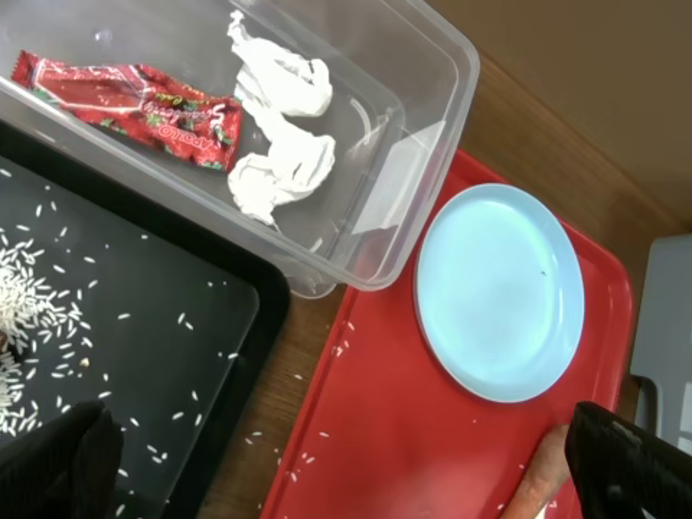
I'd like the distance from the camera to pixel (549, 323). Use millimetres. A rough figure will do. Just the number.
432
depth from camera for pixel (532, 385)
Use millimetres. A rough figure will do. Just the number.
401
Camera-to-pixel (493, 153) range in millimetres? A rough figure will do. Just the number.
442
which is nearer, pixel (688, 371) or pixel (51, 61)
pixel (51, 61)
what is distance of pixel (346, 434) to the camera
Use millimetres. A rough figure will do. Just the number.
341
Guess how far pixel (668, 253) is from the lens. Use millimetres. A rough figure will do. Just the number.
502
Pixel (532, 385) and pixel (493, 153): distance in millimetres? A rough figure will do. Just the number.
213
